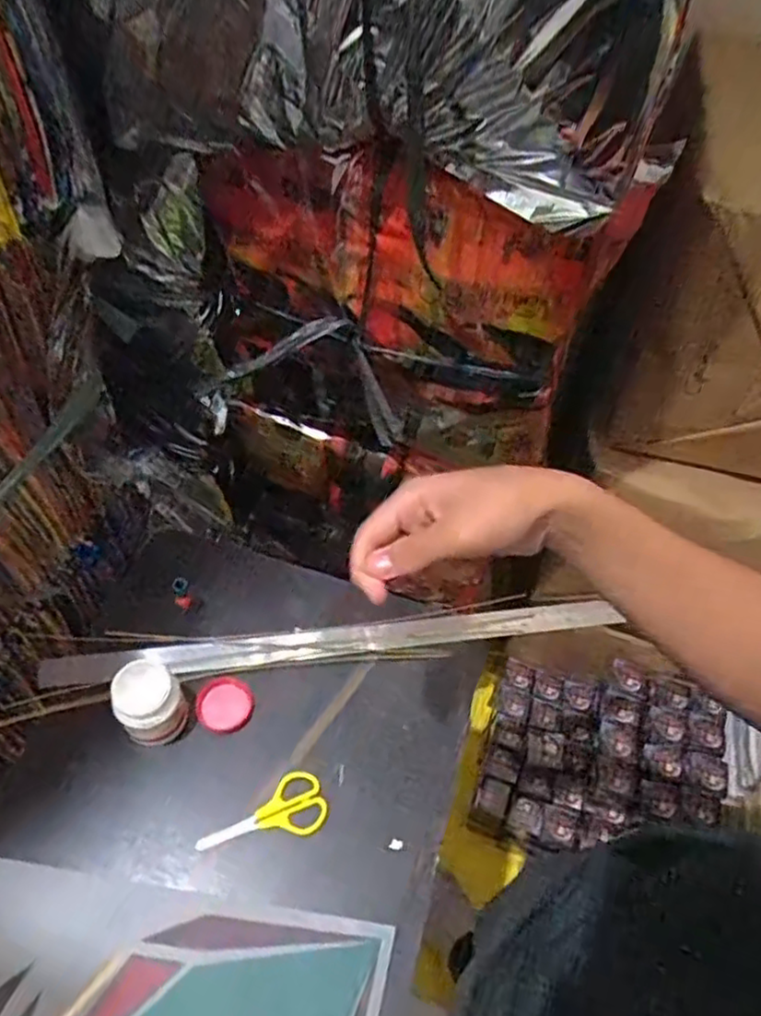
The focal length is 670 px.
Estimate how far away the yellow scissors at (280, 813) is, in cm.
61.5
